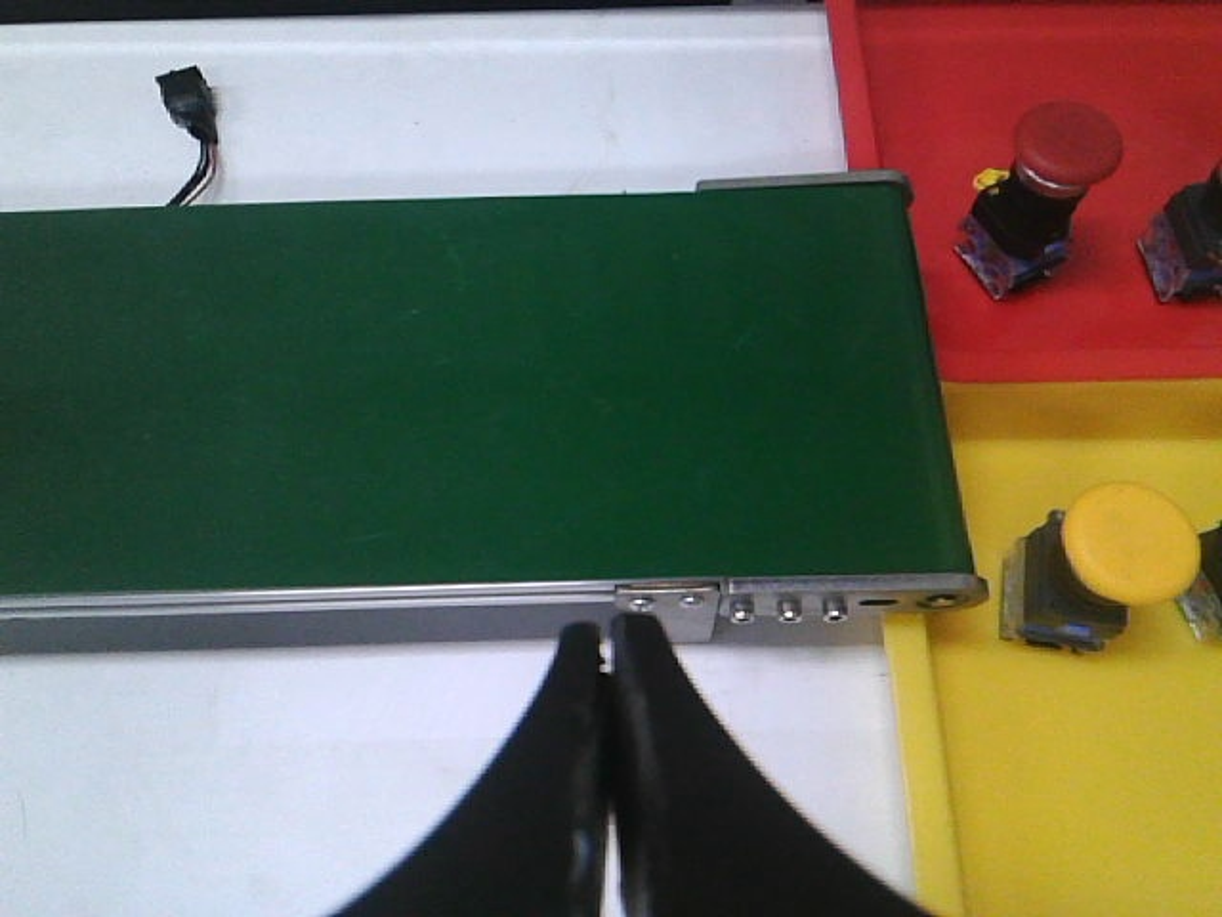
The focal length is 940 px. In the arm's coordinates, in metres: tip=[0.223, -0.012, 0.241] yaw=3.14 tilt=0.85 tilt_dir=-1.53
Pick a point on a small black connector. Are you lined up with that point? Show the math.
Small black connector: pixel (188, 100)
Spot straight below the gripper: (664, 848)
Error right in the picture: about -0.212 m
Error up in the picture: about 0.329 m
Picture right, in the arm's axes = (cos(yaw), sin(yaw)) = (cos(3.14), sin(3.14)) = (-1.000, 0.002)
Picture up, in the arm's axes = (-sin(yaw), cos(yaw)) = (-0.002, -1.000)
Move = error right * picture right + error up * picture up = -0.212 * (-1.000, 0.002) + 0.329 * (-0.002, -1.000) = (0.211, -0.329) m
Goal = tip + move = (0.223, -0.012) + (0.211, -0.329) = (0.434, -0.341) m
Length of the move = sqrt(0.211^2 + (-0.329)^2) = 0.391 m
Lined up (within 0.02 m)? 0.391 >= 0.02, so no
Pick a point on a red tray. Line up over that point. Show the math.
Red tray: pixel (940, 75)
Spot straight below the gripper: (664, 848)
Error right in the picture: about 0.149 m
Error up in the picture: about 0.341 m
Picture right, in the arm's axes = (cos(yaw), sin(yaw)) = (cos(3.14), sin(3.14)) = (-1.000, 0.002)
Picture up, in the arm's axes = (-sin(yaw), cos(yaw)) = (-0.002, -1.000)
Move = error right * picture right + error up * picture up = 0.149 * (-1.000, 0.002) + 0.341 * (-0.002, -1.000) = (-0.150, -0.341) m
Goal = tip + move = (0.223, -0.012) + (-0.150, -0.341) = (0.073, -0.353) m
Length of the move = sqrt((-0.150)^2 + (-0.341)^2) = 0.373 m
Lined up before moving (within 0.02 m)? 0.373 >= 0.02, so no
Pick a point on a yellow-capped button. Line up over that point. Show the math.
Yellow-capped button: pixel (1131, 543)
Spot straight below the gripper: (664, 848)
Error right in the picture: about 0.141 m
Error up in the picture: about 0.073 m
Picture right, in the arm's axes = (cos(yaw), sin(yaw)) = (cos(3.14), sin(3.14)) = (-1.000, 0.002)
Picture up, in the arm's axes = (-sin(yaw), cos(yaw)) = (-0.002, -1.000)
Move = error right * picture right + error up * picture up = 0.141 * (-1.000, 0.002) + 0.073 * (-0.002, -1.000) = (-0.141, -0.073) m
Goal = tip + move = (0.223, -0.012) + (-0.141, -0.073) = (0.082, -0.085) m
Length of the move = sqrt((-0.141)^2 + (-0.073)^2) = 0.159 m
Lined up before moving (within 0.02 m)? 0.159 >= 0.02, so no
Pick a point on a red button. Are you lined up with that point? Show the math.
Red button: pixel (1066, 142)
Spot straight below the gripper: (664, 848)
Error right in the picture: about 0.157 m
Error up in the picture: about 0.224 m
Picture right, in the arm's axes = (cos(yaw), sin(yaw)) = (cos(3.14), sin(3.14)) = (-1.000, 0.002)
Picture up, in the arm's axes = (-sin(yaw), cos(yaw)) = (-0.002, -1.000)
Move = error right * picture right + error up * picture up = 0.157 * (-1.000, 0.002) + 0.224 * (-0.002, -1.000) = (-0.157, -0.224) m
Goal = tip + move = (0.223, -0.012) + (-0.157, -0.224) = (0.066, -0.236) m
Length of the move = sqrt((-0.157)^2 + (-0.224)^2) = 0.274 m
Lined up (within 0.02 m)? 0.274 >= 0.02, so no
